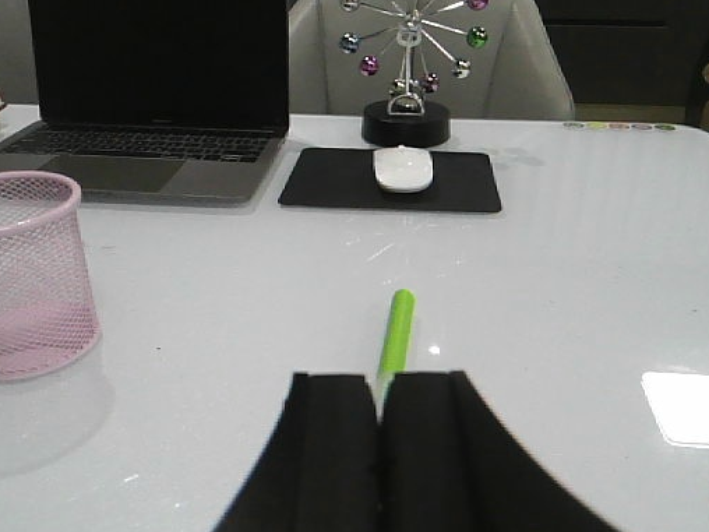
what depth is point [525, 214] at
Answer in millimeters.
It's roughly 618 mm from the lens.

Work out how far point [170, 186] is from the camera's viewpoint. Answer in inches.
The depth is 25.7 in.

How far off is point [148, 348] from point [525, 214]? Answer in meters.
Close to 0.350 m.

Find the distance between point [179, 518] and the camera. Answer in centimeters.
It's about 32.5 cm away.

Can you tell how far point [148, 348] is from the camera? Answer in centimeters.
Estimated at 44.0 cm.

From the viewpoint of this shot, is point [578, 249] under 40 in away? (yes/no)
Yes

